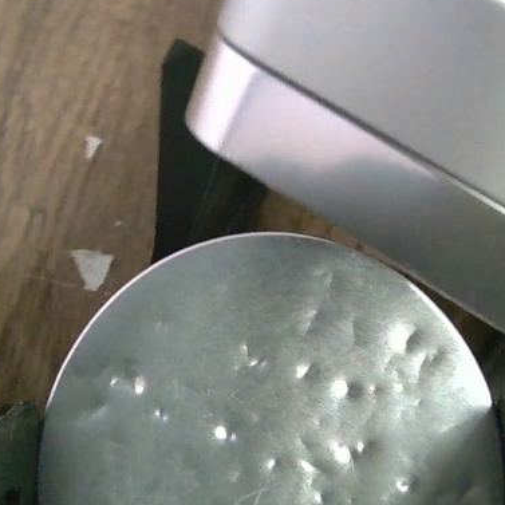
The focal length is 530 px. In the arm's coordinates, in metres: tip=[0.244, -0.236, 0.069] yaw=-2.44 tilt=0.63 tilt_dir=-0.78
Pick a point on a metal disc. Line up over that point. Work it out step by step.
Metal disc: pixel (269, 398)
Where the gripper would land: (268, 433)
Gap right in the image ≈ 0.001 m
Gap up in the image ≈ 0.007 m
Image right, in the arm's axes = (cos(yaw), sin(yaw)) = (cos(-2.44), sin(-2.44)) = (-0.764, -0.645)
Image up, in the arm's axes = (-sin(yaw), cos(yaw)) = (0.645, -0.764)
Move = gap right * image right + gap up * image up = 0.001 * (-0.764, -0.645) + 0.007 * (0.645, -0.764) = (0.004, -0.006) m
Target = tip + move = (0.244, -0.236) + (0.004, -0.006) = (0.248, -0.242) m
Length of the move = sqrt(0.004^2 + (-0.006)^2) = 0.007 m
Already lined up (within 0.02 m)? 0.007 < 0.02, so yes
